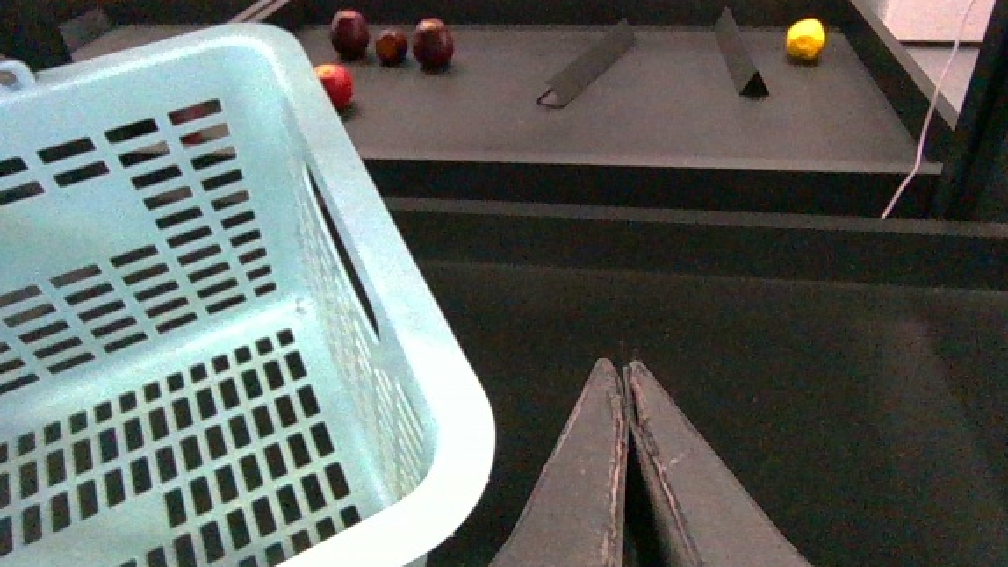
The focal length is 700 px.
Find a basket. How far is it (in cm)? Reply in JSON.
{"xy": [248, 430], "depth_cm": 40.5}
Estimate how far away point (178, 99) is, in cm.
35.2
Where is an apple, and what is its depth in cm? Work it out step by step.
Pixel: (348, 27)
Edge pixels: (350, 9), (350, 58)
Apparent span = 58 − 9 = 49 px
Actual span ≈ 9.0 cm
Distance from the camera = focal length × actual span ÷ apparent span = 700 × 9.0 ÷ 49 = 128.6 cm
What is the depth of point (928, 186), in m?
0.776
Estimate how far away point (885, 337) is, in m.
0.679
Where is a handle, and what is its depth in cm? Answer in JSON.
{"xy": [9, 67], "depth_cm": 31.5}
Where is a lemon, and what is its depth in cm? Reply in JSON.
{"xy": [805, 41], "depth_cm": 121.7}
